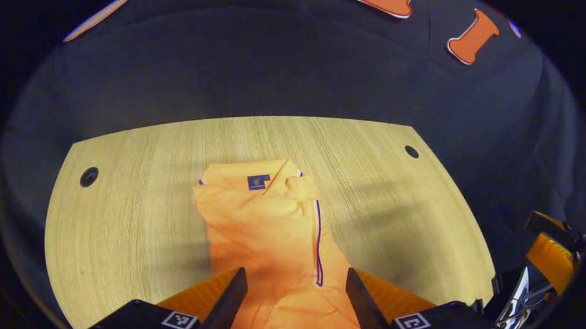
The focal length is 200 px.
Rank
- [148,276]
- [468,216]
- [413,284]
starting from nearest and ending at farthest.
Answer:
[148,276], [413,284], [468,216]

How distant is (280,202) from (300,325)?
22.5 cm

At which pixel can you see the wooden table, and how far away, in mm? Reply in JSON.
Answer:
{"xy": [134, 210], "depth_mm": 272}

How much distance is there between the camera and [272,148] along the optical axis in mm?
420

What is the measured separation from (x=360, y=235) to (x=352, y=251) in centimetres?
3.7

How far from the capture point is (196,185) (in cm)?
33.1

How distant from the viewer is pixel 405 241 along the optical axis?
29.9 centimetres

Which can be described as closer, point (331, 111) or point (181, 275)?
point (181, 275)

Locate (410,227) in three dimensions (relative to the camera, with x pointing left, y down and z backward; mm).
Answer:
(-227, 131, -319)

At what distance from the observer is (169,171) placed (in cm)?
34.9

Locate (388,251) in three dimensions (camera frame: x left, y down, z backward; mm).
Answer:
(-165, 166, -285)

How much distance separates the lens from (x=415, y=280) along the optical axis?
0.802ft

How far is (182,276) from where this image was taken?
21.5 cm

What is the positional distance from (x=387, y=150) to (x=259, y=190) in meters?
0.33

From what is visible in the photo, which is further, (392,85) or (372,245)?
(392,85)

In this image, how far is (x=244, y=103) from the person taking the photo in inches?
17.69

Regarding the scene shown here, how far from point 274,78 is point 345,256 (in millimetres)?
411

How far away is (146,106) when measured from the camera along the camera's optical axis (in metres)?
0.36
